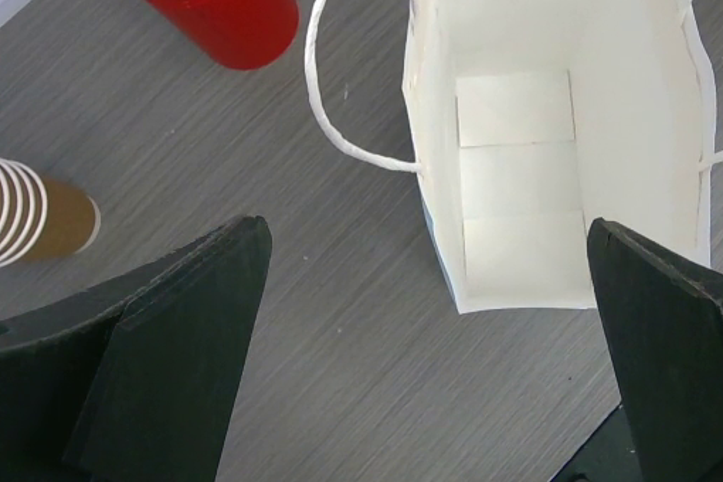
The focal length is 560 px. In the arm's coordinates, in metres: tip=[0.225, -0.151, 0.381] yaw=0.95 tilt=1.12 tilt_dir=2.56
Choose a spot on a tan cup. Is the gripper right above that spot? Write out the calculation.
Tan cup: pixel (38, 219)
Spot straight below the gripper: (447, 256)
Gap right in the image ≈ -0.337 m
Gap up in the image ≈ 0.044 m
Image right, in the arm's axes = (cos(yaw), sin(yaw)) = (cos(0.95), sin(0.95)) = (0.582, 0.813)
Image up, in the arm's axes = (-sin(yaw), cos(yaw)) = (-0.813, 0.582)
Move = gap right × image right + gap up × image up = -0.337 × (0.582, 0.813) + 0.044 × (-0.813, 0.582) = (-0.232, -0.248) m
Goal = tip + move = (0.225, -0.151) + (-0.232, -0.248) = (-0.007, -0.399) m
Length of the move = √((-0.232)² + (-0.248)²) = 0.340 m
Lined up (within 0.02 m)? 0.340 ≥ 0.02, so no
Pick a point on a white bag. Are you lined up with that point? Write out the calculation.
White bag: pixel (559, 81)
Spot straight below the gripper: (447, 256)
Gap right in the image ≈ 0.097 m
Gap up in the image ≈ 0.182 m
Image right, in the arm's axes = (cos(yaw), sin(yaw)) = (cos(0.95), sin(0.95)) = (0.582, 0.813)
Image up, in the arm's axes = (-sin(yaw), cos(yaw)) = (-0.813, 0.582)
Move = gap right × image right + gap up × image up = 0.097 × (0.582, 0.813) + 0.182 × (-0.813, 0.582) = (-0.092, 0.185) m
Goal = tip + move = (0.225, -0.151) + (-0.092, 0.185) = (0.133, 0.034) m
Length of the move = √((-0.092)² + 0.185²) = 0.207 m
Lined up (within 0.02 m)? 0.207 ≥ 0.02, so no
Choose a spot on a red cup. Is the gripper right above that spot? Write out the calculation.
Red cup: pixel (241, 13)
Spot straight below the gripper: (447, 256)
Gap right in the image ≈ -0.181 m
Gap up in the image ≈ 0.216 m
Image right, in the arm's axes = (cos(yaw), sin(yaw)) = (cos(0.95), sin(0.95)) = (0.582, 0.813)
Image up, in the arm's axes = (-sin(yaw), cos(yaw)) = (-0.813, 0.582)
Move = gap right × image right + gap up × image up = -0.181 × (0.582, 0.813) + 0.216 × (-0.813, 0.582) = (-0.281, -0.021) m
Goal = tip + move = (0.225, -0.151) + (-0.281, -0.021) = (-0.056, -0.172) m
Length of the move = √((-0.281)² + (-0.021)²) = 0.282 m
Lined up (within 0.02 m)? 0.282 ≥ 0.02, so no
